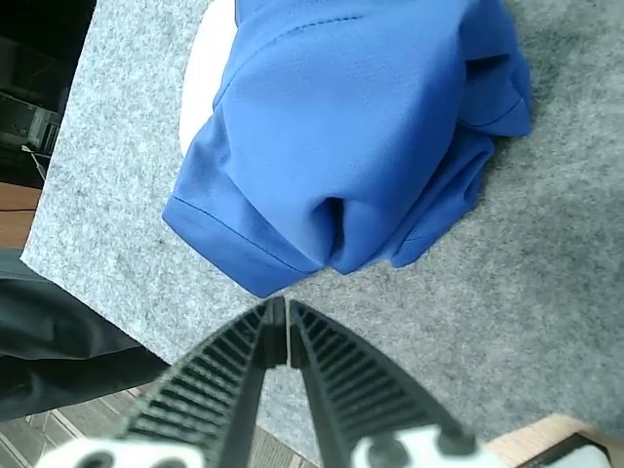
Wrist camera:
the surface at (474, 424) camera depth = 21.9 cm
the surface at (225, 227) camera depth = 22.4 cm
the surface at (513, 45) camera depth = 15.6 cm
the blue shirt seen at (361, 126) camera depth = 14.7 cm
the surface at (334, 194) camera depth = 15.4 cm
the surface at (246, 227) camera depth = 22.1 cm
